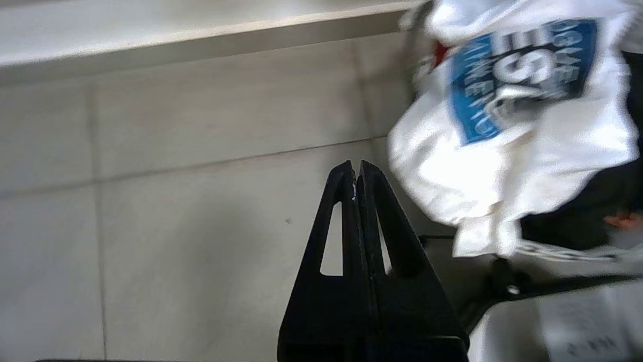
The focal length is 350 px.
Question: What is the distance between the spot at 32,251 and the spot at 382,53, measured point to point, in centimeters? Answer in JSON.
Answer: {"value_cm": 85.1}

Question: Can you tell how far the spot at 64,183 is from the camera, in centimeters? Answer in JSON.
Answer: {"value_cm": 73.7}

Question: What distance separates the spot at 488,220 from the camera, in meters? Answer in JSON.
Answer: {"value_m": 0.372}

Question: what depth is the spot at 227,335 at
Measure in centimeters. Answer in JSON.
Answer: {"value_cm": 68.7}

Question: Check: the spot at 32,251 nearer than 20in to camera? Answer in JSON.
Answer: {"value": false}

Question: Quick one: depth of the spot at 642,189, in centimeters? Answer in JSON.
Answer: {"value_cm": 42.9}

